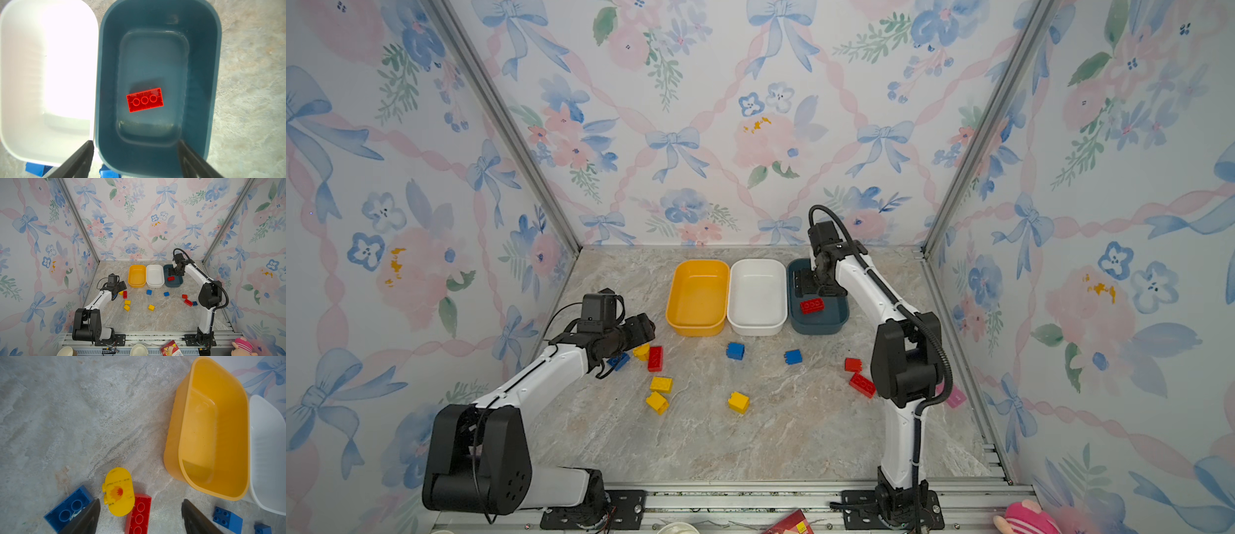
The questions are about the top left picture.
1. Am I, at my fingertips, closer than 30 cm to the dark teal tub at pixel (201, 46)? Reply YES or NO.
YES
